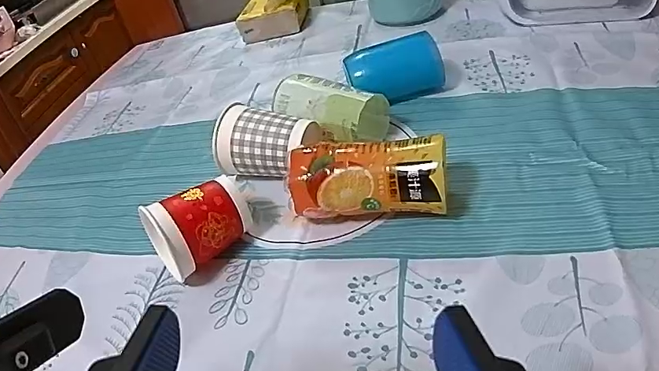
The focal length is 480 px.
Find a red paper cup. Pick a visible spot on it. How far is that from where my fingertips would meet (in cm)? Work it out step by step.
Where the fingertips would meet: at (310, 319), depth ≈ 12.9 cm
Red paper cup: at (193, 225), depth ≈ 37.1 cm
Forward = object depth − fingertip depth = 37.1 − 12.9 = 24.2 cm
Right of the fingertips ≈ -9.0 cm
Down from the fingertips ≈ -0.6 cm
Total distance = √(forward² + right² + down²) = √(24.2² + (-9.0)² + (-0.6)²) = 25.8 cm
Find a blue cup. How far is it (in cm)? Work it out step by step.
Position in the image: (398, 68)
Edge pixels: (387, 42), (403, 99)
Size in pixels = √((403 − 387)² + (99 − 42)²) = 59 px
Actual size ≈ 6.6 cm
Depth = focal length × actual size ÷ size in pixels = 480 × 6.6 ÷ 59 = 53.7 cm
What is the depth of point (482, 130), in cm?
44.9
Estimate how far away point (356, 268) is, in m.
0.36
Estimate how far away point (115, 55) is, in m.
1.94
